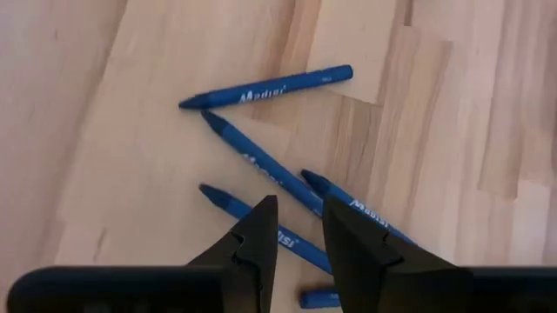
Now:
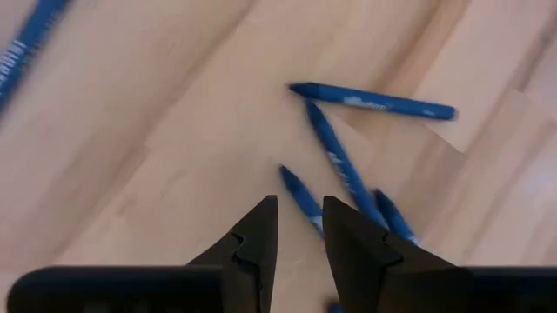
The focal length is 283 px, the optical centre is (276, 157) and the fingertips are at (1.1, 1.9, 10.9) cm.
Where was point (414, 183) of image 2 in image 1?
[338, 149]
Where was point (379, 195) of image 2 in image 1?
[306, 174]
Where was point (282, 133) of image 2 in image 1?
[191, 153]
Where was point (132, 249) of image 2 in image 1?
out of view
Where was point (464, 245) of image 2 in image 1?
[403, 201]
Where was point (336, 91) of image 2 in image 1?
[229, 93]
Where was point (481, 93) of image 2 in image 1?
[372, 40]
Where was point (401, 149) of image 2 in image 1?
[314, 122]
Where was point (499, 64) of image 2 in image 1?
[380, 6]
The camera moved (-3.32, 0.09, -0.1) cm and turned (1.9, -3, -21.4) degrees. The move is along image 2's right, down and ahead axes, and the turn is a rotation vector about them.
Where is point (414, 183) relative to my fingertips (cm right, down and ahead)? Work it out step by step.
Same point in image 1: (338, 149)
Lens distortion: small
Corrected for the turn = (338, 149) rotated by (-1.9, 3, 21.4) degrees = (350, 184)
Shift in x = 350 − 414 = -64 px
Pixels from centre = 350 − 276 = 74 px
Depth = (focal length × move right − pixels from centre × move ahead) ÷ shift = (283 × (-3.32) − 74 × (-0.1)) ÷ (-64) = (-939.56 − (-7.4)) ÷ (-64) = -932.16 ÷ (-64) = 14.6 cm
Right of the camera = (x − centre x) × depth ÷ focal length = (414 − 276) × 14.6 ÷ 283 = 7.1 cm
Down from the camera = (y − centre y) × depth ÷ focal length = (183 − 157) × 14.6 ÷ 283 = 1.3 cm
From the fingertips = (right, down, depth) − fingertips = (7.1, 1.3, 14.6) − (1.1, 1.9, 10.9) = (6.0, -0.6, 3.7) cm
Between the fingers? no
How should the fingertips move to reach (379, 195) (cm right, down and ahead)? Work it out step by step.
Same point in image 1: (306, 174)
Lens distortion: small
Corrected for the turn = (306, 174) rotated by (-1.9, 3, 21.4) degrees = (311, 196)
Shift in x = 311 − 379 = -68 px
Pixels from centre = 311 − 276 = 35 px
Depth = (focal length × move right − pixels from centre × move ahead) ÷ shift = (283 × (-3.32) − 35 × (-0.1)) ÷ (-68) = (-939.56 − (-3.5)) ÷ (-68) = -936.06 ÷ (-68) = 13.8 cm
Right of the camera = (x − centre x) × depth ÷ focal length = (379 − 276) × 13.8 ÷ 283 = 5.0 cm
Down from the camera = (y − centre y) × depth ÷ focal length = (195 − 157) × 13.8 ÷ 283 = 1.9 cm
From the fingertips = (right, down, depth) − fingertips = (5.0, 1.9, 13.8) − (1.1, 1.9, 10.9) = (3.9, 0.0, 2.9) cm
Between the fingers? no
